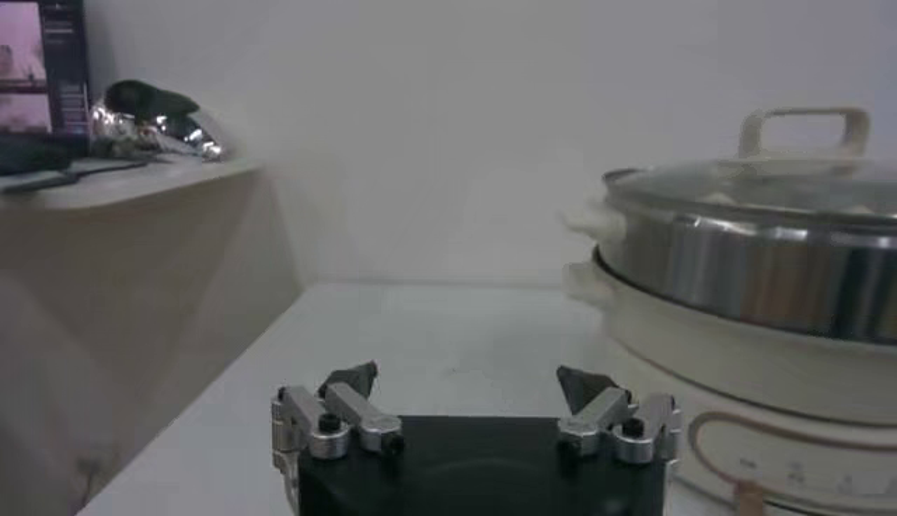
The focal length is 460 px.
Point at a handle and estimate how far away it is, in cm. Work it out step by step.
Pixel: (848, 149)
Endpoints: (742, 133), (868, 133)
Span in pixels = 868 - 742 = 126 px
Real span ≈ 9.9 cm
Depth = focal length × real span / span in pixels = 460 × 9.9 / 126 = 36.1 cm
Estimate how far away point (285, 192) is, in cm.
75.7
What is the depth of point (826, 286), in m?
0.260
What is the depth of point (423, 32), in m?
0.672
